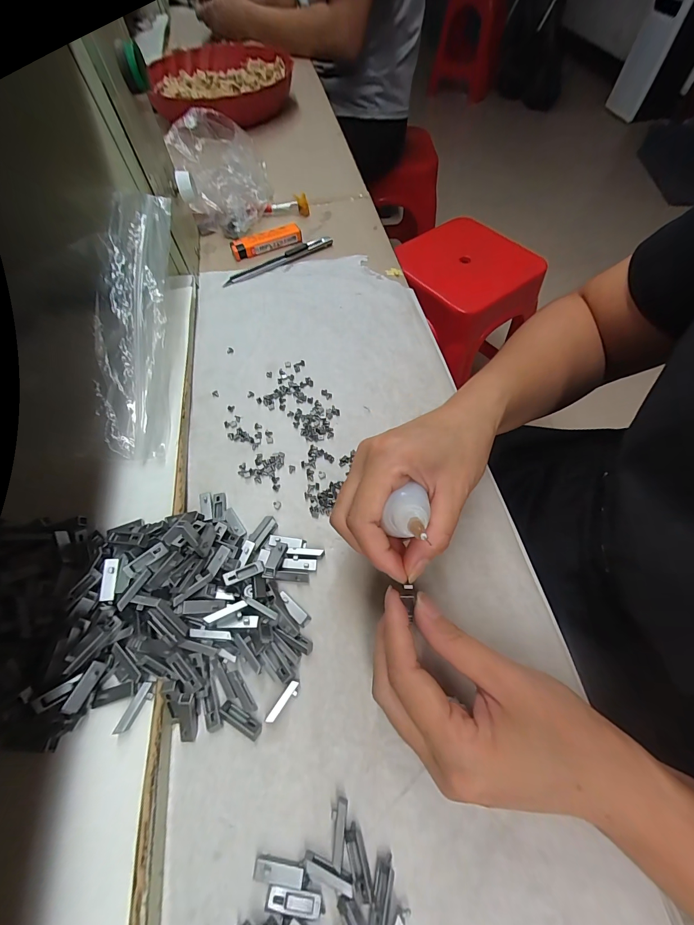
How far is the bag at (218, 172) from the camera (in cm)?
40.6
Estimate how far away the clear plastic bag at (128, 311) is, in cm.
25.8
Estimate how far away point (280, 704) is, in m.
0.192
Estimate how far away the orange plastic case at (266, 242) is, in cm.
39.9
